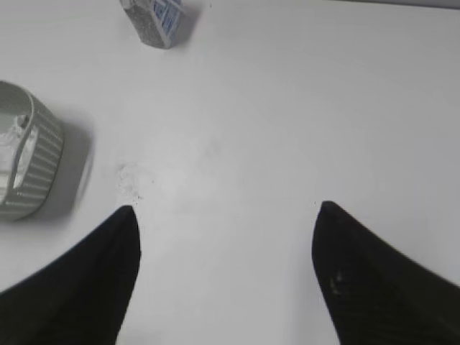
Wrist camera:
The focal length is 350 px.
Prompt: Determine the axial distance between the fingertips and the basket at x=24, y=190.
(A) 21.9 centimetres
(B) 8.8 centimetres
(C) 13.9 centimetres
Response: A

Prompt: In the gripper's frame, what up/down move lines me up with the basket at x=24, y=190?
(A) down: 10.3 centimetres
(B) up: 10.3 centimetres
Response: A

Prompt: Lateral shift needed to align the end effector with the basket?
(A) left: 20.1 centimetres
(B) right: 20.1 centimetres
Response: A

